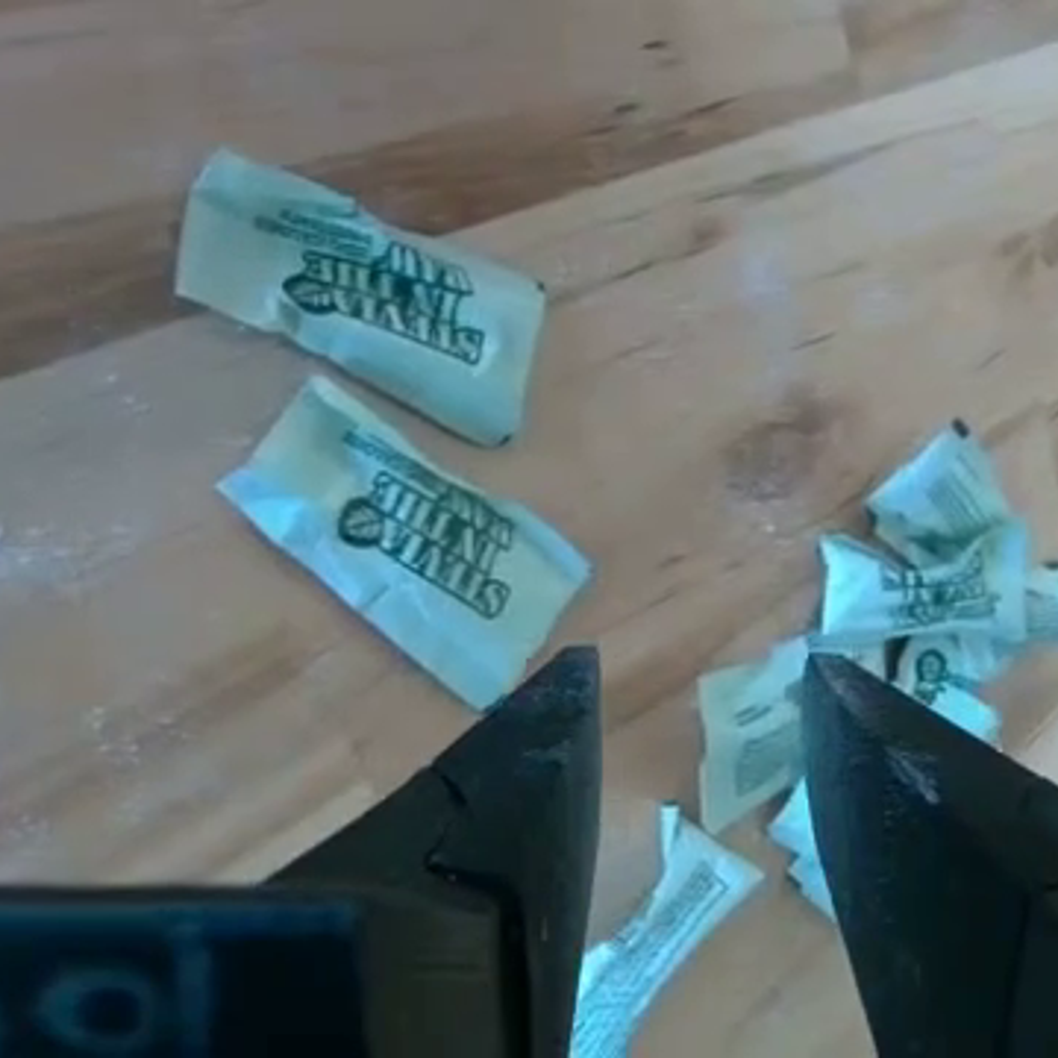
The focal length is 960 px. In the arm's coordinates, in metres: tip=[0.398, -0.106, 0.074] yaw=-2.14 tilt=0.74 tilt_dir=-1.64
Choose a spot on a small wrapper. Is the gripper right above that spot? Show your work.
Small wrapper: at (433, 556)
Going straight down, the gripper lands at: (443, 645)
Offset right in the picture ≈ -0.002 m
Offset up in the picture ≈ 0.016 m
Picture right, in the arm's axes = (cos(yaw), sin(yaw)) = (cos(-2.14), sin(-2.14)) = (-0.539, -0.842)
Picture up, in the arm's axes = (-sin(yaw), cos(yaw)) = (0.842, -0.539)
Move = offset right * picture right + offset up * picture up = -0.002 * (-0.539, -0.842) + 0.016 * (0.842, -0.539) = (0.015, -0.007) m
Target = tip + move = (0.398, -0.106) + (0.015, -0.007) = (0.413, -0.113) m
Distance to move = sqrt(0.015^2 + (-0.007)^2) = 0.017 m
Lined up (within 0.02 m)? 0.017 < 0.02, so yes
